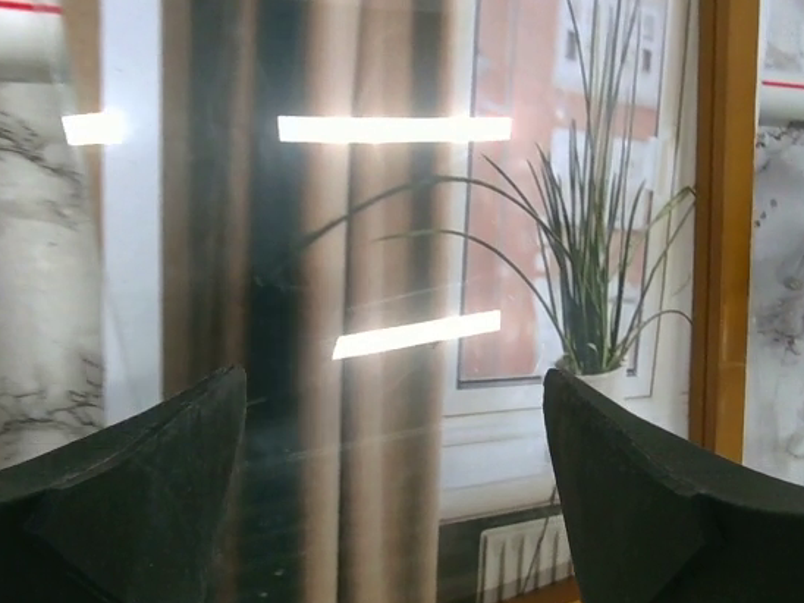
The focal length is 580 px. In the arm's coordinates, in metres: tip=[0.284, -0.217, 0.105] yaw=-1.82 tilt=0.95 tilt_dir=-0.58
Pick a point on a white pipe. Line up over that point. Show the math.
White pipe: pixel (2, 24)
Going straight down, the gripper lands at: (322, 361)
Error right in the picture ≈ -0.099 m
Error up in the picture ≈ 0.104 m
Picture right, in the arm's axes = (cos(yaw), sin(yaw)) = (cos(-1.82), sin(-1.82)) = (-0.247, -0.969)
Picture up, in the arm's axes = (-sin(yaw), cos(yaw)) = (0.969, -0.247)
Move = error right * picture right + error up * picture up = -0.099 * (-0.247, -0.969) + 0.104 * (0.969, -0.247) = (0.125, 0.070) m
Goal = tip + move = (0.284, -0.217) + (0.125, 0.070) = (0.409, -0.147) m
Length of the move = sqrt(0.125^2 + 0.070^2) = 0.143 m
Lined up to begin with (within 0.02 m)? 0.143 >= 0.02, so no
